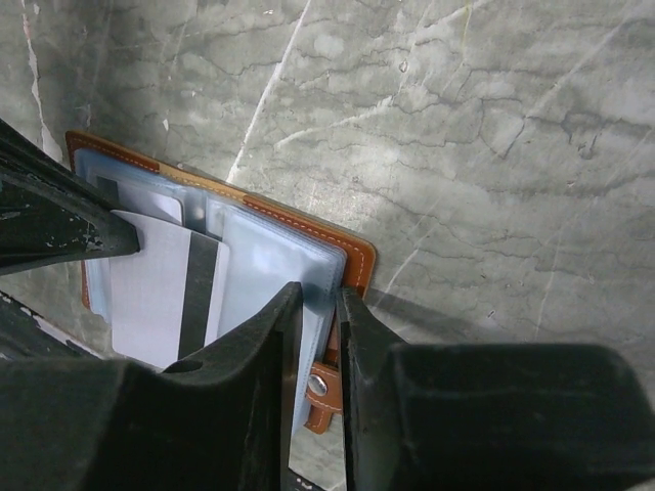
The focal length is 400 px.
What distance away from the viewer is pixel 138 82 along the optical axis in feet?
0.542

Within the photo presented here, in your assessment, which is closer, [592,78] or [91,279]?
[592,78]

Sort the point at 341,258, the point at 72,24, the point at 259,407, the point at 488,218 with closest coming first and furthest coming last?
the point at 259,407, the point at 488,218, the point at 341,258, the point at 72,24

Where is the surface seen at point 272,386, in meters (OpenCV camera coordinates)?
(-0.012, 0.028, 0.079)

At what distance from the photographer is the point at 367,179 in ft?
0.450

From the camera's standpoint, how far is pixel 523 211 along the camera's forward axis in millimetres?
119

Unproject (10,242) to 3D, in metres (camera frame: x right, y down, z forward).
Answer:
(-0.123, 0.000, 0.151)

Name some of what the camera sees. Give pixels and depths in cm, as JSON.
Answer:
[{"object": "pale card", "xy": [154, 297], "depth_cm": 19.1}, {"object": "pocket leaf", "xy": [271, 256], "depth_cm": 15.8}]

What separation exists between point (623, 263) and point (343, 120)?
3.70 inches

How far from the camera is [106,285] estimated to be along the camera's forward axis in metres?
0.209

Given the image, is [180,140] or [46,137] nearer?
[180,140]

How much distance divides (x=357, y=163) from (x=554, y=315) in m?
0.080

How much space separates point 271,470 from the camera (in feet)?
0.256

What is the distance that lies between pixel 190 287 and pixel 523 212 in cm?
13.9

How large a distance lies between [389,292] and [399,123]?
0.060 meters

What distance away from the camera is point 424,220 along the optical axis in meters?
0.134

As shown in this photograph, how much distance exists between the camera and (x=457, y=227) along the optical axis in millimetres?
130

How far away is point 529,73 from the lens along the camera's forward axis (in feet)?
0.349
